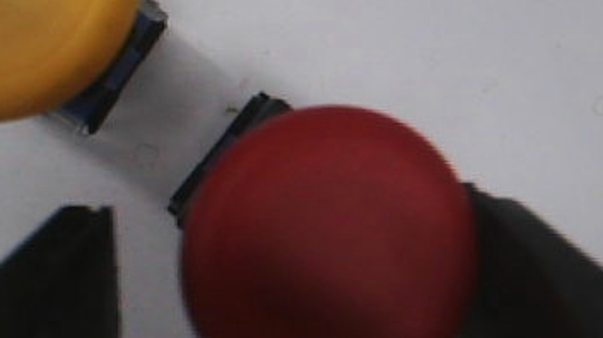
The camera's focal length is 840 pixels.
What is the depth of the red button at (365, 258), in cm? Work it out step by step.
Physical span ≈ 3.8 cm
Endpoints: (183, 258), (475, 258)
Span in pixels = 475 - 183 = 292 px
Depth = focal length · physical span / span in pixels = 840 · 3.8 / 292 = 10.9 cm
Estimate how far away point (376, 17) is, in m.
0.19
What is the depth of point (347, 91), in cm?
18.6
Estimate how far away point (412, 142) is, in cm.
11.1
